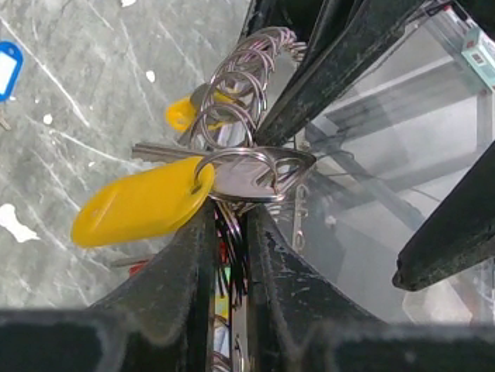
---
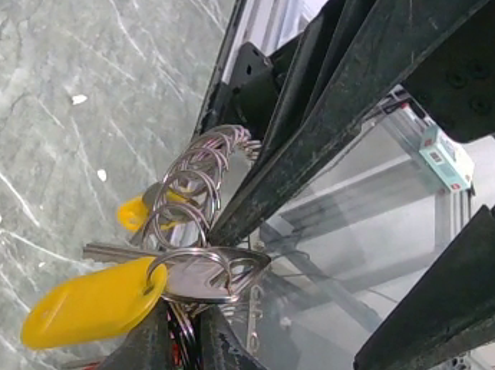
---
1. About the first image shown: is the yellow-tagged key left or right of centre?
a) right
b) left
b
